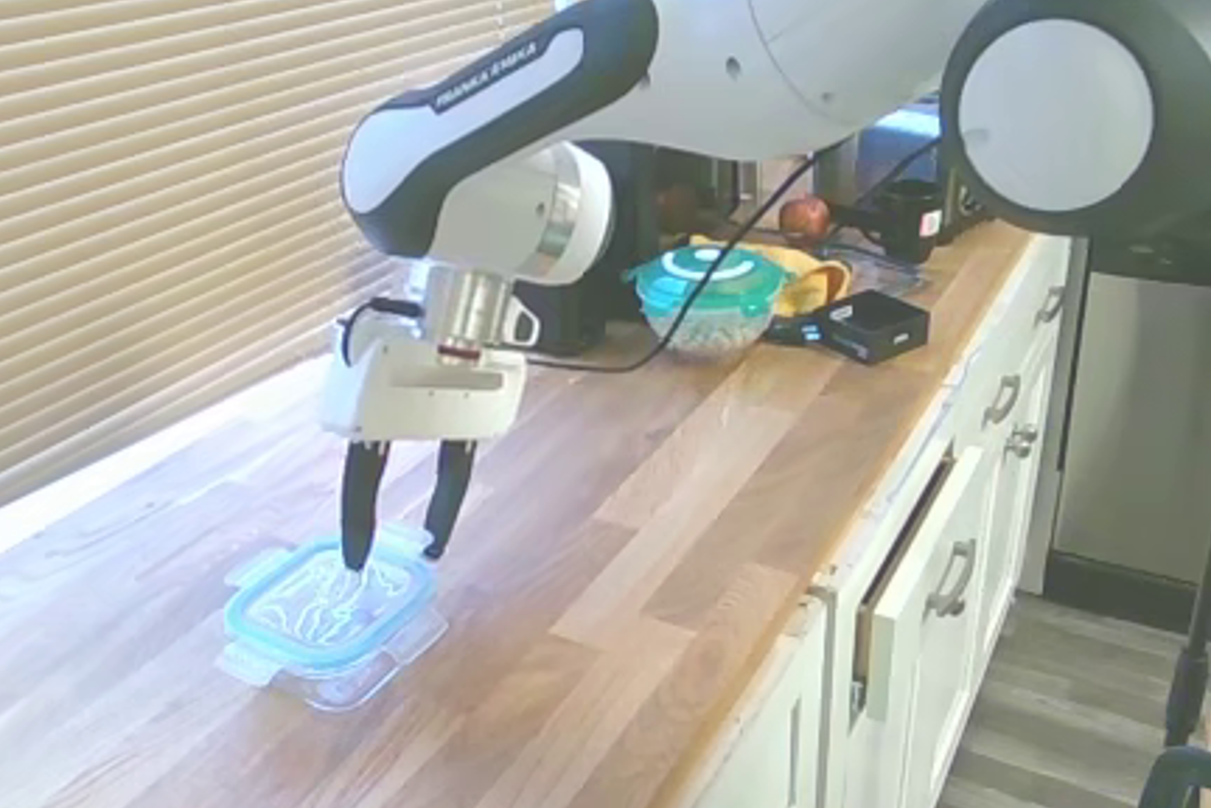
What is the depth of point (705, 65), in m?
0.530
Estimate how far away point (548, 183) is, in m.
0.690
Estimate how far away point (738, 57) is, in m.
0.521
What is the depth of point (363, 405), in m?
0.737
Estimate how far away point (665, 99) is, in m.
0.542
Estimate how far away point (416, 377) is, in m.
0.783
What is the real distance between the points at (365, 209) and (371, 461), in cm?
19.6
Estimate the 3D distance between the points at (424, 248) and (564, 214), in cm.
9.2
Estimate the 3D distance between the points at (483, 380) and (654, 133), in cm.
33.5
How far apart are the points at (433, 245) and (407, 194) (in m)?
0.042
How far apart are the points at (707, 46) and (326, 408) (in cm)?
36.0
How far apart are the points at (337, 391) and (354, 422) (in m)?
0.024
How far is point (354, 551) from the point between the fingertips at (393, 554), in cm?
4.9
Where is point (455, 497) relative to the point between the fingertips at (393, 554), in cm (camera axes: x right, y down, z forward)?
4.3, -3.9, 3.0
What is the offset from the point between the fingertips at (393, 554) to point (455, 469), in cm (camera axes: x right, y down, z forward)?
4.4, -6.2, 2.3
